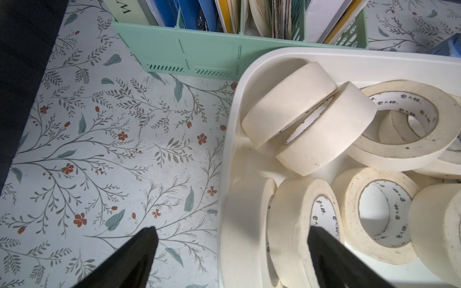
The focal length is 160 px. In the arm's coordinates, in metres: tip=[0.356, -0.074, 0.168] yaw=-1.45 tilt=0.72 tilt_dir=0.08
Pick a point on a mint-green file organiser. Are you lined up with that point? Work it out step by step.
Mint-green file organiser: pixel (178, 50)
Where the gripper would land if lowered straight down: (228, 219)
Offset right in the picture ≈ -0.069 m
Offset up in the picture ≈ 0.201 m
Picture right, in the arm's axes = (cos(yaw), sin(yaw)) = (cos(-1.45), sin(-1.45)) = (0.121, -0.993)
Picture up, in the arm's axes = (-sin(yaw), cos(yaw)) = (0.993, 0.121)
Move = offset right × picture right + offset up × picture up = -0.069 × (0.121, -0.993) + 0.201 × (0.993, 0.121) = (0.191, 0.093) m
New position = tip + move = (0.356, -0.074) + (0.191, 0.093) = (0.547, 0.019) m
Distance to move = √(0.191² + 0.093²) = 0.212 m
Lined up (within 0.02 m)? 0.212 ≥ 0.02, so no
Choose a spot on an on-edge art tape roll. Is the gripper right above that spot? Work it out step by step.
On-edge art tape roll: pixel (305, 88)
Where the gripper would land if lowered straight down: (228, 219)
Offset right in the picture ≈ 0.073 m
Offset up in the picture ≈ 0.111 m
Picture right, in the arm's axes = (cos(yaw), sin(yaw)) = (cos(-1.45), sin(-1.45)) = (0.121, -0.993)
Picture up, in the arm's axes = (-sin(yaw), cos(yaw)) = (0.993, 0.121)
Move = offset right × picture right + offset up × picture up = 0.073 × (0.121, -0.993) + 0.111 × (0.993, 0.121) = (0.119, -0.059) m
New position = tip + move = (0.356, -0.074) + (0.119, -0.059) = (0.475, -0.133) m
Distance to move = √(0.119² + (-0.059)²) = 0.133 m
Lined up (within 0.02 m)? 0.133 ≥ 0.02, so no
